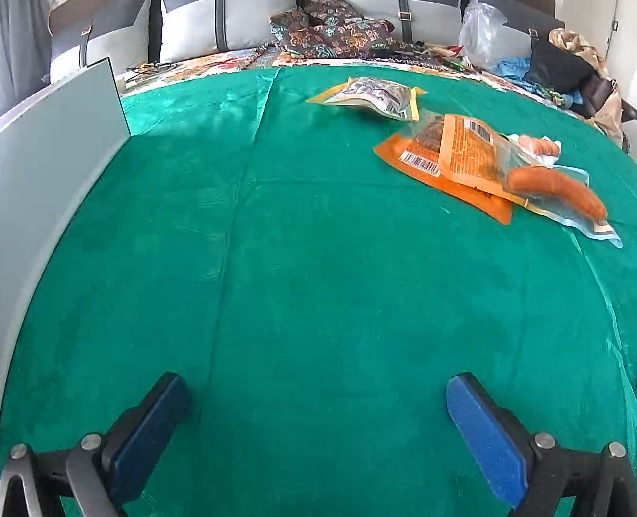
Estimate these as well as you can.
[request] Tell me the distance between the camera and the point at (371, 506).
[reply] I'd estimate 3.1in.
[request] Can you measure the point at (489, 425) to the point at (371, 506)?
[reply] Roughly 1.9in.
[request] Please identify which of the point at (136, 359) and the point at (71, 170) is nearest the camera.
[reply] The point at (136, 359), by the look of it.
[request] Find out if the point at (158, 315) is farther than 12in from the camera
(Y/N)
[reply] N
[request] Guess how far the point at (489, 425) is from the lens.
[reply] The depth is 2.8in.
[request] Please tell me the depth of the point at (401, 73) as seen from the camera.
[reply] Around 16.3in.
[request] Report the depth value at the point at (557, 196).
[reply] It's about 7.2in away.
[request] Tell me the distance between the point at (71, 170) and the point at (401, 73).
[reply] About 18.1in, straight-line.
